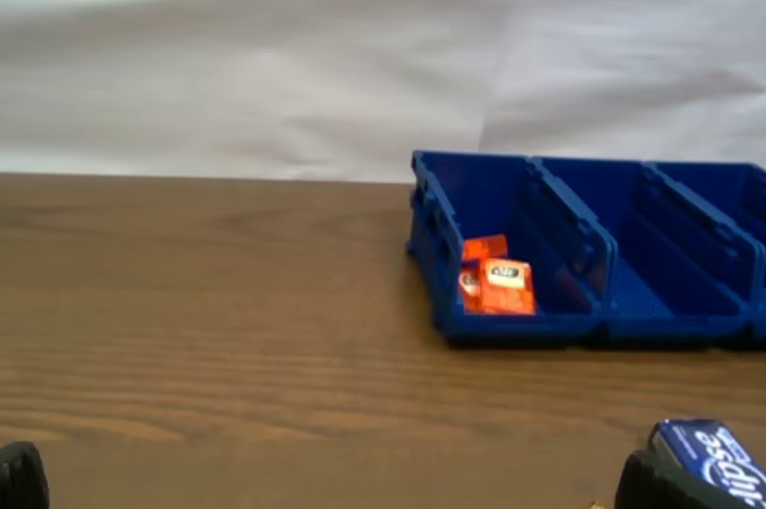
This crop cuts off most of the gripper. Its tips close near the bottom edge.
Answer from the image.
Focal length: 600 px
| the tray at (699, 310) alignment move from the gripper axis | 0.248m to the right, 0.139m down. |
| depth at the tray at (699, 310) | 0.416m. |
